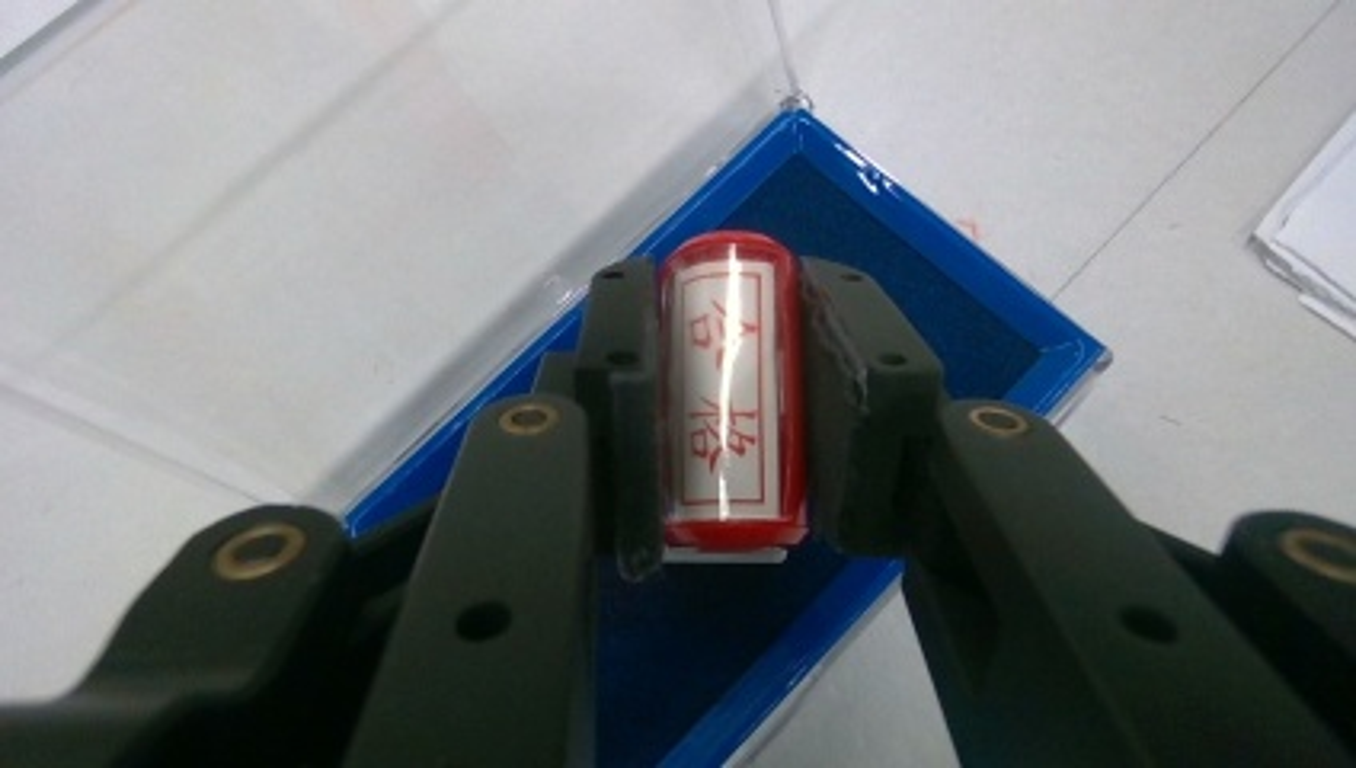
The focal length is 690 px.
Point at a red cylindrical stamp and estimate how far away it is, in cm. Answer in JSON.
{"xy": [730, 273], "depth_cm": 10.5}
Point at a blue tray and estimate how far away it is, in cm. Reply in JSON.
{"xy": [717, 632], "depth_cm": 12.7}
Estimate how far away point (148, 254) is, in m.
0.175
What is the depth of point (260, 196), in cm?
17.7
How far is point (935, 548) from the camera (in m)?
0.080
